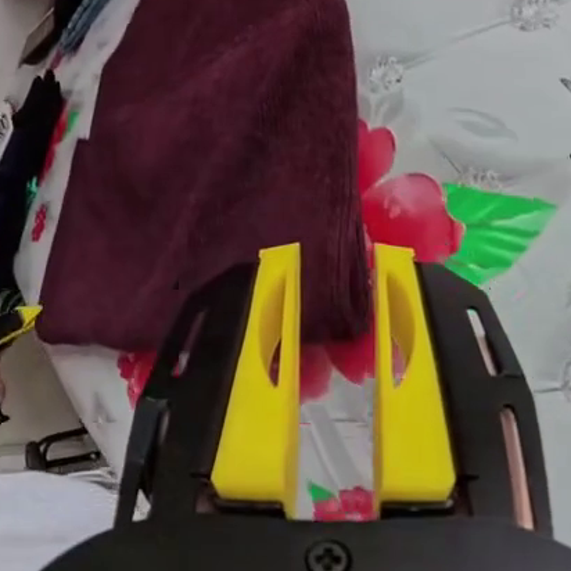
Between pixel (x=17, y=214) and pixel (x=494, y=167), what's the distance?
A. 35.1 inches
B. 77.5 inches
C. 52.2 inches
A
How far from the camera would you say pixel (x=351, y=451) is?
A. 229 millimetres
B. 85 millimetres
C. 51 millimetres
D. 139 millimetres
A
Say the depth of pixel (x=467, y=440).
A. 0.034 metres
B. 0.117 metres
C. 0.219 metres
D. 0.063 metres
D
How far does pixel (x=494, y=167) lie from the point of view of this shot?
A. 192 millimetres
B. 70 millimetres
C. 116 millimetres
A
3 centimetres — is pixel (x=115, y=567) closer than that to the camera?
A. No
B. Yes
A
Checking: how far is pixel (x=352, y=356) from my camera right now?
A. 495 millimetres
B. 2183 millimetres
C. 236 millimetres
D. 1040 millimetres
C
